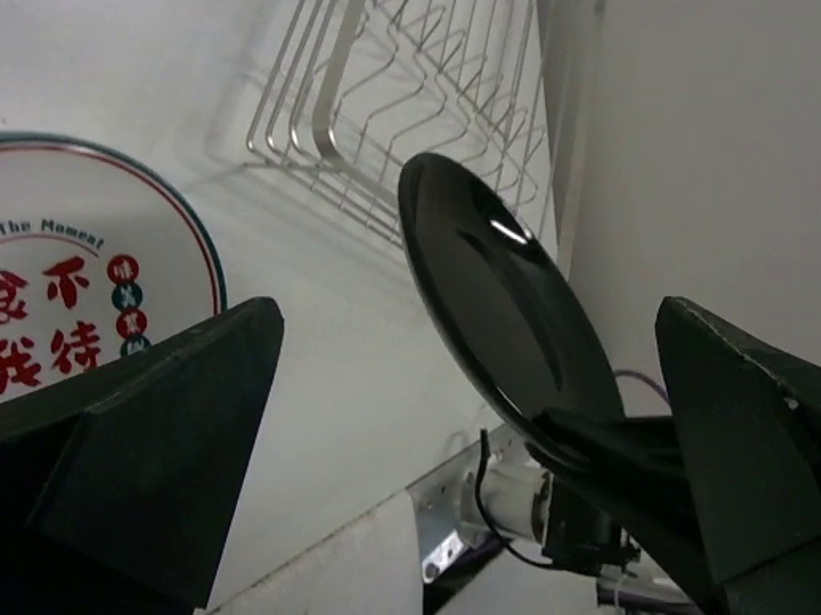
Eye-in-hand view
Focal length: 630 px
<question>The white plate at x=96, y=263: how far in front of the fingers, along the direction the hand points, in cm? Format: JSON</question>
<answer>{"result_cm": 10.7}</answer>
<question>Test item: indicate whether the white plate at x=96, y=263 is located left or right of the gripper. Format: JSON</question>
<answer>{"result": "left"}</answer>
